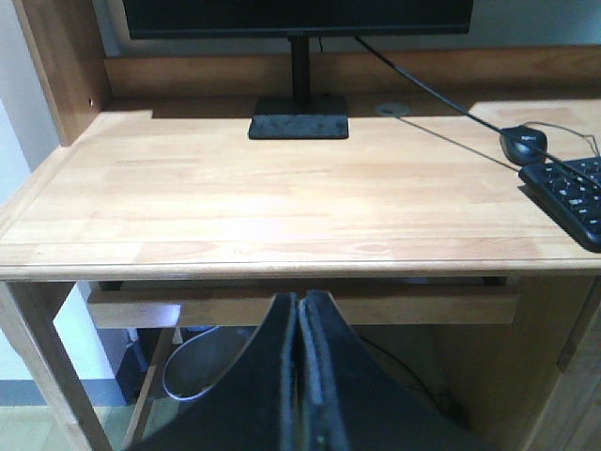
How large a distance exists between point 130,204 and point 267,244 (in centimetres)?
21.3

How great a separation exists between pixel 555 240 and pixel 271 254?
0.333 metres

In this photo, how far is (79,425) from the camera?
756 mm

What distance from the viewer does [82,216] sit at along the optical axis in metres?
0.612

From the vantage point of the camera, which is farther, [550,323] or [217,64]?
[217,64]

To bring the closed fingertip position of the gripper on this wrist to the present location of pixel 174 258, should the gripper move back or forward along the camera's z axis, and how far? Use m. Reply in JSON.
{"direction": "forward", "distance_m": 0.419}

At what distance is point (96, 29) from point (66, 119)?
220 millimetres

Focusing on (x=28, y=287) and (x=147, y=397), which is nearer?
(x=28, y=287)

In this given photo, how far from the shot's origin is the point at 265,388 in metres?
0.073

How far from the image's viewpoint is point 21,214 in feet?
2.029

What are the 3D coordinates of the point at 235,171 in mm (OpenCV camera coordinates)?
(-101, -59, 702)

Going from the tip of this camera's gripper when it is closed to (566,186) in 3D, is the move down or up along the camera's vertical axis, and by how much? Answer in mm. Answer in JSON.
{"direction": "up", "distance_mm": 60}

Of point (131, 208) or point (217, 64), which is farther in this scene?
point (217, 64)

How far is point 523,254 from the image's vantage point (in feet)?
1.746

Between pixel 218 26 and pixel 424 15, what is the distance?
321mm

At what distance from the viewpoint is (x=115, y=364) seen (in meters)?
1.138

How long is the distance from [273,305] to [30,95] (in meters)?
0.816

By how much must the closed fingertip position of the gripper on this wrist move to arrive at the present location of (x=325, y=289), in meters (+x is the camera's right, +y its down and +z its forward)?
(0.029, 0.069, 0.459)

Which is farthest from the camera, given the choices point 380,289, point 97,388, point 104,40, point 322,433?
point 97,388

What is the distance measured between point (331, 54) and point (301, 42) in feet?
0.337

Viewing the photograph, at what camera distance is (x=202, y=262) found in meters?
0.533

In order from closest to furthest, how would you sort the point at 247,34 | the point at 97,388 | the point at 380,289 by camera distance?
the point at 380,289 → the point at 247,34 → the point at 97,388

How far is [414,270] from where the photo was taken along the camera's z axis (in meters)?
0.524

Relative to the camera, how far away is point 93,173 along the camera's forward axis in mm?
704

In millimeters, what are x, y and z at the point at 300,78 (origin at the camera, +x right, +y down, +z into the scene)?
(-1, -246, 866)

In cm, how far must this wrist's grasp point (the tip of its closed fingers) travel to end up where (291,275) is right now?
41.6

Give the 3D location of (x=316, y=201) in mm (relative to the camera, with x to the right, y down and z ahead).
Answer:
(21, -12, 631)
